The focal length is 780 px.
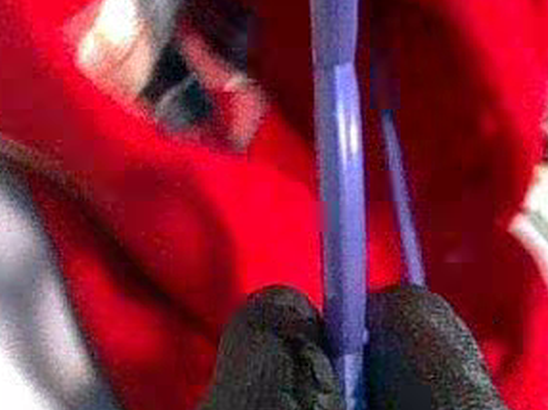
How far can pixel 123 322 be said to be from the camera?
148 millimetres

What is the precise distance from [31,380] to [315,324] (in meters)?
0.068

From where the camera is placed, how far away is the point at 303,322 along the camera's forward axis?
82 millimetres

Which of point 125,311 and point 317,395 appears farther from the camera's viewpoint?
point 125,311

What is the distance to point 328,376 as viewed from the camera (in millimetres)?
72

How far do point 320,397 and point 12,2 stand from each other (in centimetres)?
12.4

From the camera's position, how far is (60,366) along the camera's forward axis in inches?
5.38

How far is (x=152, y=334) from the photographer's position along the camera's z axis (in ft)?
0.510

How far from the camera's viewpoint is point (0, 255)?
144 millimetres

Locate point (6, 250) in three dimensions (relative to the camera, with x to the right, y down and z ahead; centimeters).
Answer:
(-5.1, 0.9, 14.6)

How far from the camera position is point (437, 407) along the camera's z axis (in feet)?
0.226

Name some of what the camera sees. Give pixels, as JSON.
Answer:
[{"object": "purple wire", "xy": [338, 188]}]

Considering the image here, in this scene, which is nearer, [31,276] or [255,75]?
[31,276]

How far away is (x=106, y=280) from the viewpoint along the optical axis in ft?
0.500

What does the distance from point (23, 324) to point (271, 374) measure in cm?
8.0

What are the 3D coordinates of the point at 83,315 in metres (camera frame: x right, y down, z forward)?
(-0.037, 0.021, 0.146)
